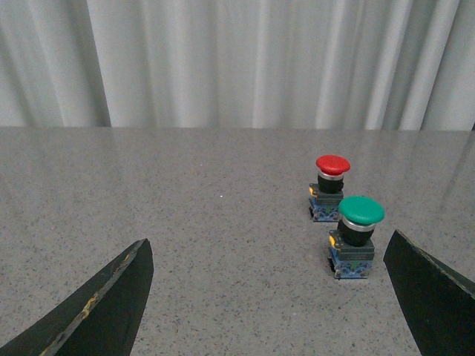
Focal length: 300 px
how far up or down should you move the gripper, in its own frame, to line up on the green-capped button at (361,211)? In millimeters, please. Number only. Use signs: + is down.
+82

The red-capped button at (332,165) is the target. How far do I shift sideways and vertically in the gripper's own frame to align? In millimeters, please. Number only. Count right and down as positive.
+100, +82

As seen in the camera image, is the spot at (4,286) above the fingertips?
no

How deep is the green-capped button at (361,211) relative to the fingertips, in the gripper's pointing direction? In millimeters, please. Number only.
134

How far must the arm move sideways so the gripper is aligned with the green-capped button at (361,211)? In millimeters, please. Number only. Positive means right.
+101

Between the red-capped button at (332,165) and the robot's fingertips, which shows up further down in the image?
the robot's fingertips

